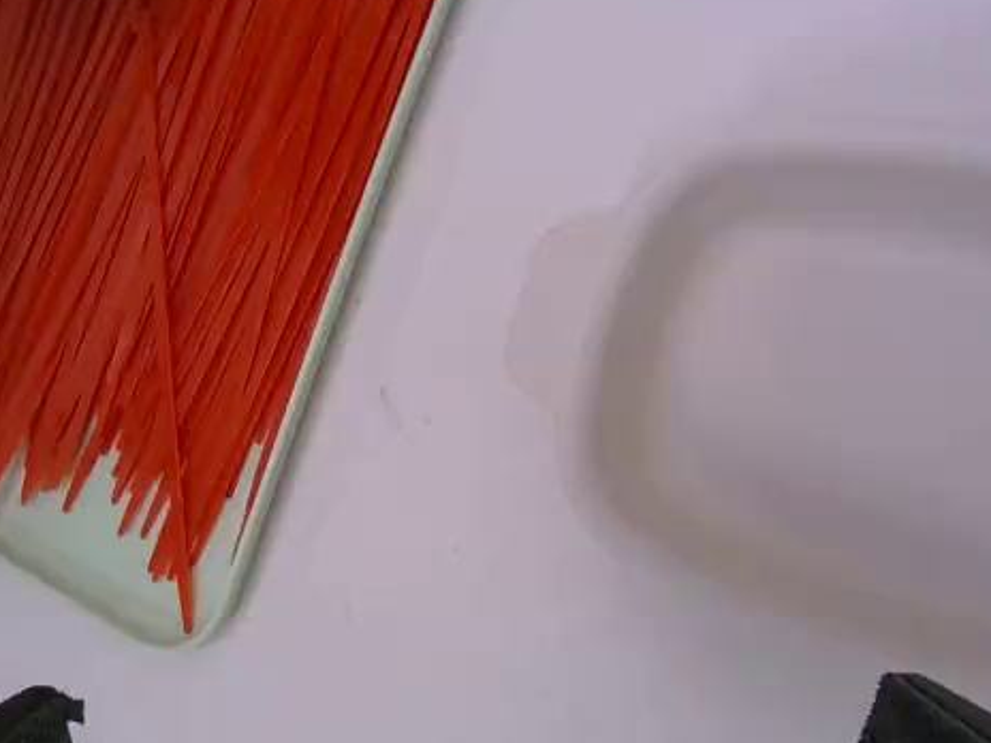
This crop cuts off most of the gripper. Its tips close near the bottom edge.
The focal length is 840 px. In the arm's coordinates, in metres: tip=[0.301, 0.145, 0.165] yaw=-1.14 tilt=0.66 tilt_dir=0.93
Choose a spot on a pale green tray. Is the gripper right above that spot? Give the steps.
Pale green tray: at (73, 551)
Going straight down, the gripper lands at: (687, 590)
Offset right in the image ~ -0.265 m
Offset up in the image ~ 0.013 m
Image right, in the arm's axes = (cos(yaw), sin(yaw)) = (cos(-1.14), sin(-1.14)) = (0.418, -0.909)
Image up, in the arm's axes = (-sin(yaw), cos(yaw)) = (0.909, 0.418)
Move = offset right * image right + offset up * image up = -0.265 * (0.418, -0.909) + 0.013 * (0.909, 0.418) = (-0.099, 0.246) m
New position = tip + move = (0.301, 0.145) + (-0.099, 0.246) = (0.202, 0.391) m
Distance to move = sqrt((-0.099)**2 + 0.246**2) = 0.265 m
Lined up (within 0.02 m)? 0.265 >= 0.02, so no
